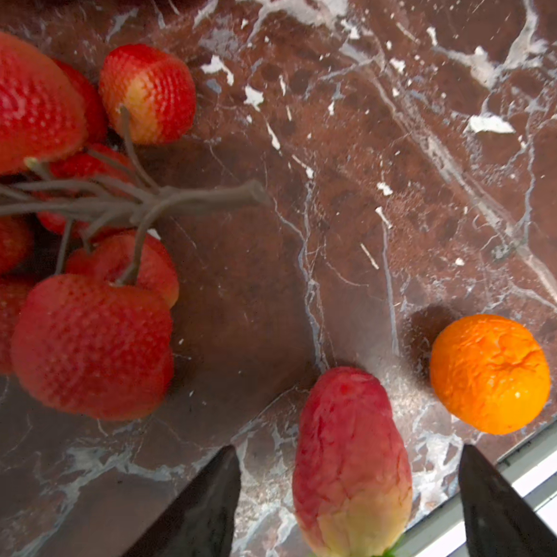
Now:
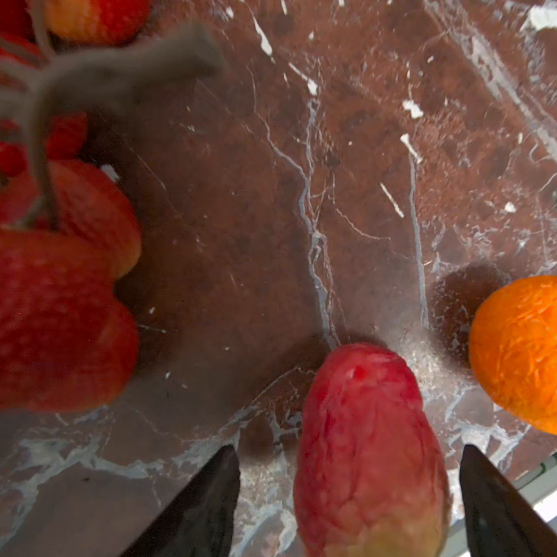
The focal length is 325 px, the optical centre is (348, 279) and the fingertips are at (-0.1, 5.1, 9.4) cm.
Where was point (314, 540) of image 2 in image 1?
[309, 513]
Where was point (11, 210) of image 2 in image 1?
[101, 270]
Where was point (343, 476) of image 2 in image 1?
[331, 463]
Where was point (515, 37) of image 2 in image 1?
[459, 137]
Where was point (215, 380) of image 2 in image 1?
[229, 398]
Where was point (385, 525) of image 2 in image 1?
[362, 497]
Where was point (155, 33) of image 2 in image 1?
[193, 133]
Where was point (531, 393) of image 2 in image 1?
[470, 399]
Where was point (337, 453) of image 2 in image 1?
[327, 447]
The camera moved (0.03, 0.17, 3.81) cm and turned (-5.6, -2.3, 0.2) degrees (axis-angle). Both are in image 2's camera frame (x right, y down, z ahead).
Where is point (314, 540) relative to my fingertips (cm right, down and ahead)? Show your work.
Match in image 1: (309, 513)
Lens distortion: small
Without the rotation = (309, 513) rotated by (5.6, 2.3, -0.2) degrees = (325, 467)
Parallax in y = 467 - 540 = -73 px
Pixels from centre = 467 - 279 = 188 px
Depth = (focal length * move down - pixels from centre * move ahead) / parallax = (325 * 0.17 - 188 * 3.81) / (-73) = (55.25 - 716.28) / (-73) = -661.03 / (-73) = 9.1 cm
Right of the camera ≈ -1.0 cm
Down from the camera ≈ 6.8 cm
From the fingertips = (right, down, depth) - fingertips = (-1.0, 6.8, 9.1) - (-0.1, 5.1, 9.4) = (-0.9, 1.7, -0.3) cm
Between the fingers? maybe
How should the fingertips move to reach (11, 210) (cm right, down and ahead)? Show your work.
Match in image 1: (101, 270)
Lens distortion: small
Without the rotation = (101, 270) rotated by (5.6, 2.3, -0.2) degrees = (119, 240)
Parallax in x = 119 - 11 = 108 px
Pixels from centre = 119 - 348 = -229 px
Depth = (focal length * move right - pixels from centre * move ahead) / parallax = (325 * 0.03 - (-229) * 3.81) / 108 = (9.75 - (-872.49)) / 108 = 882.24 / 108 = 8.2 cm
Right of the camera = (x - centre x) * depth / focal length = (11 - 348) * 8.2 / 325 = -8.5 cm
Down from the camera = (y - centre y) * depth / focal length = (210 - 279) * 8.2 / 325 = -1.7 cm
From the fingertips = (right, down, depth) - fingertips = (-8.5, -1.7, 8.2) - (-0.1, 5.1, 9.4) = (-8.4, -6.8, -1.2) cm
Between the fingers? no
